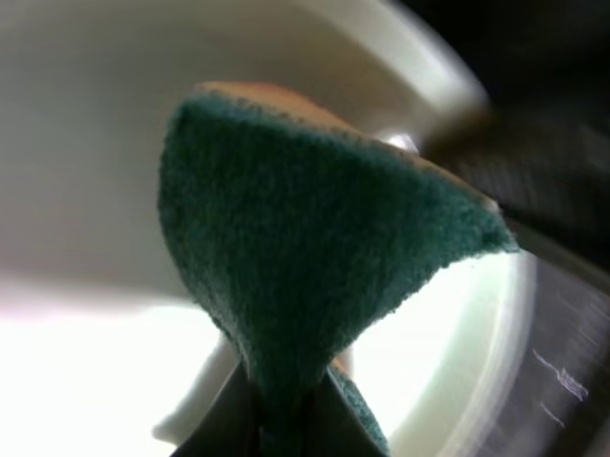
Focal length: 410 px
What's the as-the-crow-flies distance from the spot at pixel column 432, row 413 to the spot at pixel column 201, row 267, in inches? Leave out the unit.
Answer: 4.6
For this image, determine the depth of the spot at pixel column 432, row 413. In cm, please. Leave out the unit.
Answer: 15.1
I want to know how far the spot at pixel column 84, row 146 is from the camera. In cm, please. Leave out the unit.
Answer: 8.7
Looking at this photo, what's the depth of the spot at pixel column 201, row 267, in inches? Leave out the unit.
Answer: 2.9
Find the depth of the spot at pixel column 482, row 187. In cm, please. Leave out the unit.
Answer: 9.5
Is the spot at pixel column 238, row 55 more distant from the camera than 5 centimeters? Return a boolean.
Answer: true
